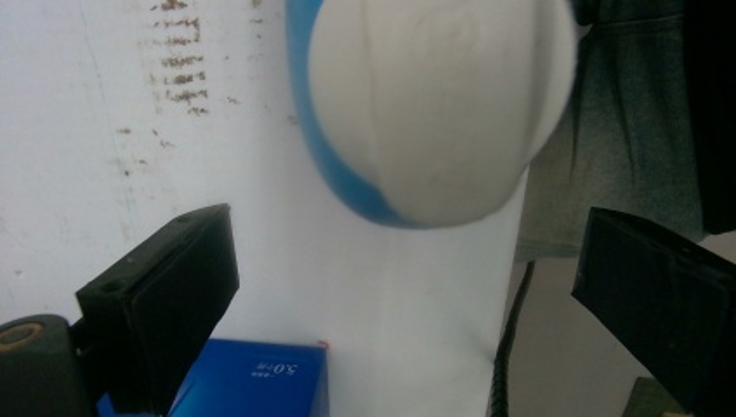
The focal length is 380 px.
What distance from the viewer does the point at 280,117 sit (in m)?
0.259

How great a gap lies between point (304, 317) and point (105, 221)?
0.578ft

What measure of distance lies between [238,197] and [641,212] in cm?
36.9

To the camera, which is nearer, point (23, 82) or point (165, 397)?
point (165, 397)

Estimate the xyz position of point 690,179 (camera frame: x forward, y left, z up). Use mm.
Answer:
(339, -291, 26)

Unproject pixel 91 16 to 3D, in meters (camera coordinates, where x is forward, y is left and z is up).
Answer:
(0.246, 0.183, 0.127)

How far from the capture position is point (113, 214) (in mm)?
295

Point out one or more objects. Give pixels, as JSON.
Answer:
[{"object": "white cap", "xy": [440, 105]}]

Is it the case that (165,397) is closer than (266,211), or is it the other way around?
(165,397)

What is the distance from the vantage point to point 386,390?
33.3 centimetres

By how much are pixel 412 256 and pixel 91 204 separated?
0.254 meters

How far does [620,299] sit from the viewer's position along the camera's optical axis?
0.082m

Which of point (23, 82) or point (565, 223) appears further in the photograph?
point (565, 223)

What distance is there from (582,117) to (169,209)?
1.247 ft

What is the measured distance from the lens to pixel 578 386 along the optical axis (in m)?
1.139

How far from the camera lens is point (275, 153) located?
26.8 centimetres

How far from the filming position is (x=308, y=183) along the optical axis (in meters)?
0.274

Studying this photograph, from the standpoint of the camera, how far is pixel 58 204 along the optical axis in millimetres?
295
